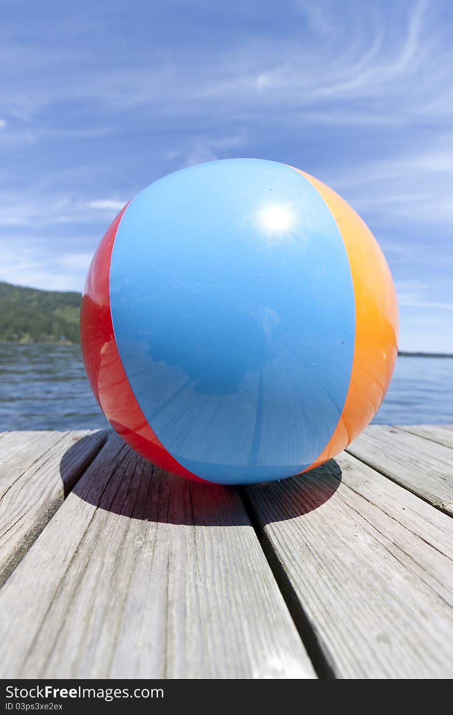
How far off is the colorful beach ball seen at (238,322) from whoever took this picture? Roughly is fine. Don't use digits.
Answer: Fifty-five centimetres.
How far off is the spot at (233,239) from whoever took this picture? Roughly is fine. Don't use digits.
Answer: Fifty-six centimetres.
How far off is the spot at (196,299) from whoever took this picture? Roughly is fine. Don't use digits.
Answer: Fifty-five centimetres.
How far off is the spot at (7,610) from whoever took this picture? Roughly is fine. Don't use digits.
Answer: Forty-five centimetres.
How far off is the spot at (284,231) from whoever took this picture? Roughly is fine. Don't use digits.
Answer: Fifty-seven centimetres.
